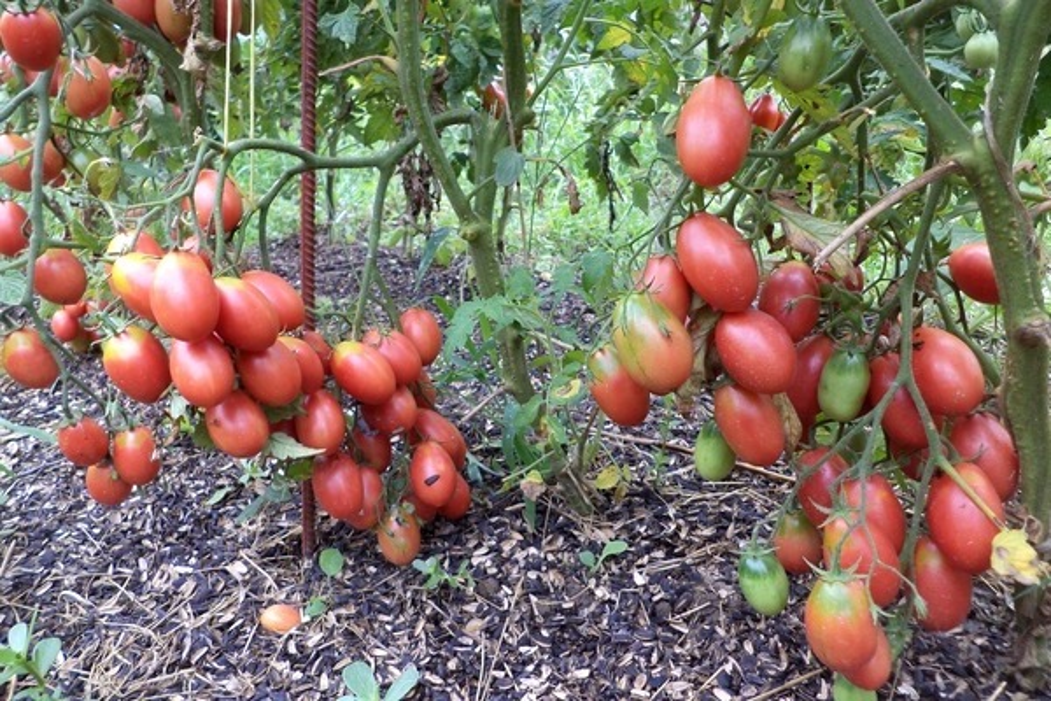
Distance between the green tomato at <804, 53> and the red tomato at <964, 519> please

31.2 centimeters

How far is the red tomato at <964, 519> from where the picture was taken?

82.9 centimeters

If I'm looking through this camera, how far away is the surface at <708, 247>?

81.8 centimeters

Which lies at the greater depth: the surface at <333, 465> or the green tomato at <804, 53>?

The surface at <333, 465>

